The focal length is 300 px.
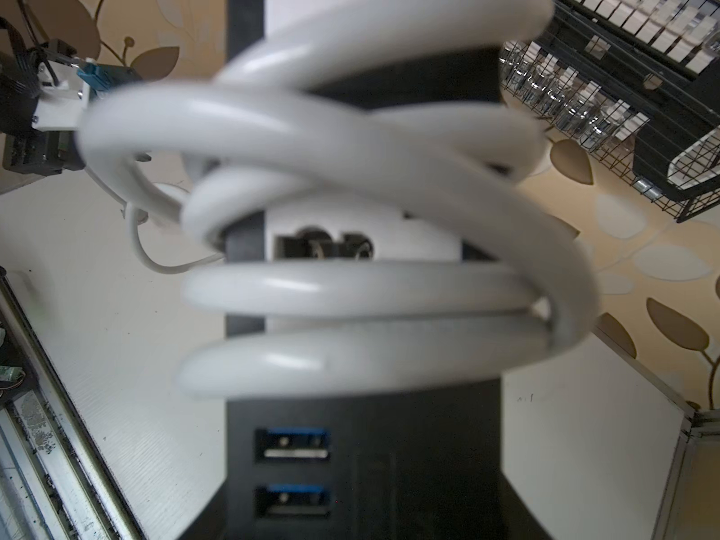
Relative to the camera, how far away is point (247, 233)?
0.058m

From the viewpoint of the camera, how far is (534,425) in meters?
0.503

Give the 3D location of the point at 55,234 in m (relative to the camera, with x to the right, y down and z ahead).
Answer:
(-0.526, -0.058, 0.521)

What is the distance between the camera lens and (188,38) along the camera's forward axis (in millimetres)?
689

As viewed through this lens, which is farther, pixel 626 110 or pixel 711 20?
pixel 626 110

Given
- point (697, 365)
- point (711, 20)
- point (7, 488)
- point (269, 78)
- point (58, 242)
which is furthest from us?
point (697, 365)

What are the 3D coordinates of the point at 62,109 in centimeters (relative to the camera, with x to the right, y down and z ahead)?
(-24.6, -12.4, 24.7)

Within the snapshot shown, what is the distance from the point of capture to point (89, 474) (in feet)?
1.276

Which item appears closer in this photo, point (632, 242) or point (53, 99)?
point (53, 99)

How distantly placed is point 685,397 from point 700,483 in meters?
0.214

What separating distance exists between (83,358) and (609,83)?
0.720 m

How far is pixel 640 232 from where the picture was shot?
0.500 meters

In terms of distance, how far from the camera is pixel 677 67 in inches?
10.11

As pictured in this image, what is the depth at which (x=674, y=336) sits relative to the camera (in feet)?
1.864

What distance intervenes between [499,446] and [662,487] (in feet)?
2.277

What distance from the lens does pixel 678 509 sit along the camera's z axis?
1.545 ft

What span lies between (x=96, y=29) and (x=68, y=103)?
501 millimetres

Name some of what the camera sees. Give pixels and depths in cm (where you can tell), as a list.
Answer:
- white cord (342, 285)
- black power strip (365, 421): 5.9 cm
